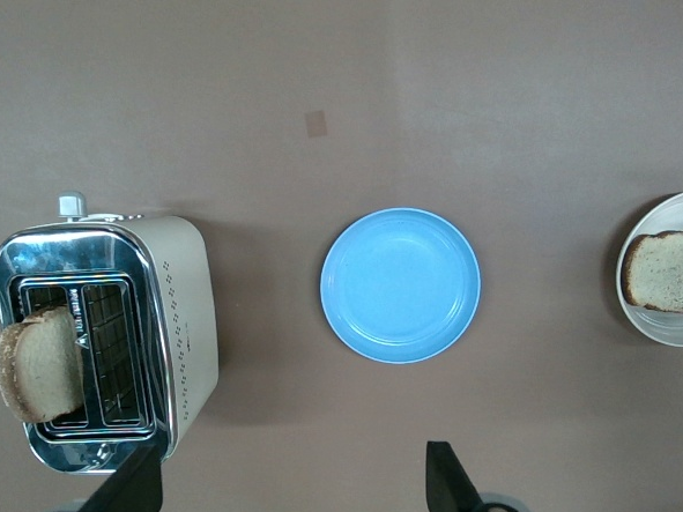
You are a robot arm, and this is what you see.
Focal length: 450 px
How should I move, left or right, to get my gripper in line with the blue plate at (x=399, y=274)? right
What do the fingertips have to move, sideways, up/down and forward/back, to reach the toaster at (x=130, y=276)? left by 165 millimeters / up by 46 millimeters / forward by 241 millimeters
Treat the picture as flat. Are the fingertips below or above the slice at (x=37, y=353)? below
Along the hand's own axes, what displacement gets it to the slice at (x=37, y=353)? left by 244 millimeters / down by 20 millimeters / forward by 227 millimeters
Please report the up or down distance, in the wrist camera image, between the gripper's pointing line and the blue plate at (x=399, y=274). up by 36 millimeters
